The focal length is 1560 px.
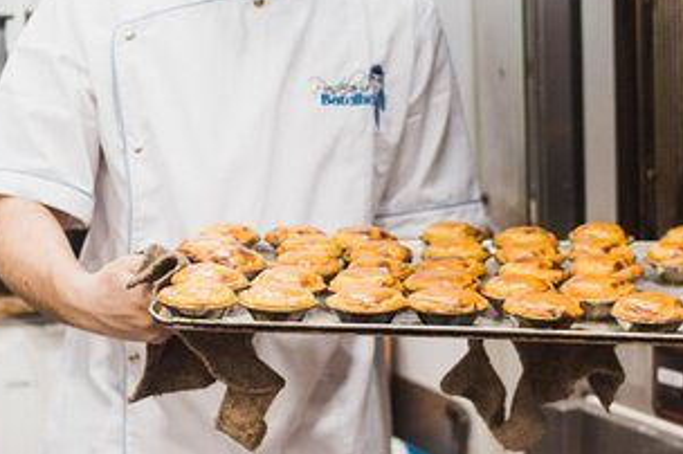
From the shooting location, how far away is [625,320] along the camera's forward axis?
153 cm

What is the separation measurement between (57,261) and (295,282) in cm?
30

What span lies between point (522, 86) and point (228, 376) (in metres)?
1.19

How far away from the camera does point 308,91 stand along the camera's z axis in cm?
192

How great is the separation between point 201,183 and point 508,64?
926 mm

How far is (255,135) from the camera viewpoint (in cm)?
189

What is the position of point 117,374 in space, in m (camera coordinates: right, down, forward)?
(-0.27, 0.18, 1.89)

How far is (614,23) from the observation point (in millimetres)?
2231

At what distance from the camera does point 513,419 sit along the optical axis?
5.69 feet

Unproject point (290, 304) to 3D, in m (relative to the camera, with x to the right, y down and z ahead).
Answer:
(-0.05, 0.08, 1.53)

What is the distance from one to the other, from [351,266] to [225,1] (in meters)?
0.40

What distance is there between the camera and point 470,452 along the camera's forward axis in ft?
10.6

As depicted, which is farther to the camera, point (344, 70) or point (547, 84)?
point (547, 84)

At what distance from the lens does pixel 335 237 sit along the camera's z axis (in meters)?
1.80

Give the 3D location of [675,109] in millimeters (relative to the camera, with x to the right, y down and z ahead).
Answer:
(490, -173, 2286)

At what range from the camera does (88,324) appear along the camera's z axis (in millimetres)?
1667

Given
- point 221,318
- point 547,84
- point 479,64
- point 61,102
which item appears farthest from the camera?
point 479,64

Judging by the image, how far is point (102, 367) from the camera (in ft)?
6.25

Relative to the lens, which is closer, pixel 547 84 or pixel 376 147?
pixel 376 147

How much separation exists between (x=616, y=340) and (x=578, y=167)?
0.89 meters

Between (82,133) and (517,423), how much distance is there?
0.62 m

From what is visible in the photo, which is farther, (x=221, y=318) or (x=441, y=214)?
(x=441, y=214)

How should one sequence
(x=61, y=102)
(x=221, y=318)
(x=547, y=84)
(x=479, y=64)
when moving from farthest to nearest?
(x=479, y=64) → (x=547, y=84) → (x=61, y=102) → (x=221, y=318)
